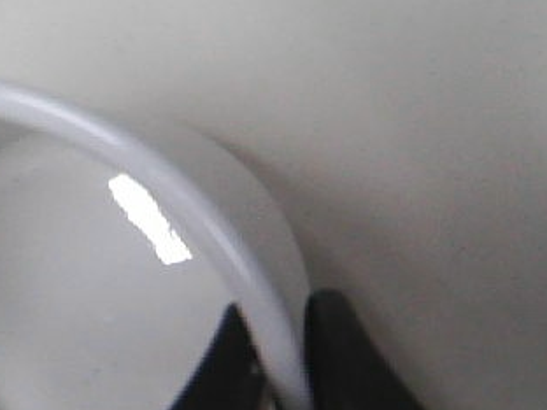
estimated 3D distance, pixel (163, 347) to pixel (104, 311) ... 14 millimetres
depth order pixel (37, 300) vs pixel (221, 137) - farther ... Pixel (221, 137)
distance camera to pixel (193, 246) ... 171 millimetres
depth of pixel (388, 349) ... 210 millimetres
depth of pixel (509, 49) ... 207 millimetres
